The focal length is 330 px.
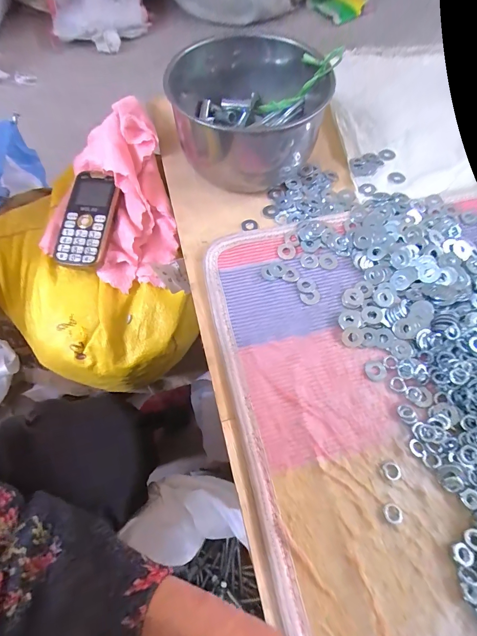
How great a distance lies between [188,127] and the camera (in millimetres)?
391

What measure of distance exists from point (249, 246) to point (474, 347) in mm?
221

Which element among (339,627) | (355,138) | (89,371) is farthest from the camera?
(355,138)

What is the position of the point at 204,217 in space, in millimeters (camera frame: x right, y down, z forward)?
(-37, -111, 366)

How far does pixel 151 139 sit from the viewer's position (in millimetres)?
399

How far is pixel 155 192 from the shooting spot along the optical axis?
0.411m

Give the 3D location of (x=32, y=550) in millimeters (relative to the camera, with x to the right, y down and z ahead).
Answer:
(-127, 144, 205)

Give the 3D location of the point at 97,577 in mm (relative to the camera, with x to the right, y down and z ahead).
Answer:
(-78, 144, 185)

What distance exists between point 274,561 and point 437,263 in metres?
0.291

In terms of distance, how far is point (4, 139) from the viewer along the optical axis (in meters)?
0.582

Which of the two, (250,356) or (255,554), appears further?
(250,356)

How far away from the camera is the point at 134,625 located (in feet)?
0.537

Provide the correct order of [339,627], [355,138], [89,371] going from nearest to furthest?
1. [339,627]
2. [89,371]
3. [355,138]

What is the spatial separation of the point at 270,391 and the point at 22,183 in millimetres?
649

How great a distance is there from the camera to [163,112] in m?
0.462

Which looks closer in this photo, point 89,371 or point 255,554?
point 255,554

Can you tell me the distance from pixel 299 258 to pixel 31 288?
0.319 meters

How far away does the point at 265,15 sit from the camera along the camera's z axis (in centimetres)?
197.3

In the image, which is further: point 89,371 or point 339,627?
point 89,371

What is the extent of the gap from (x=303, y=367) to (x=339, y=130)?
342 millimetres

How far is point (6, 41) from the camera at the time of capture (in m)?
0.926

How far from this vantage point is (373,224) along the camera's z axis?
0.354 m

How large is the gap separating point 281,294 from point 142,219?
0.207 metres
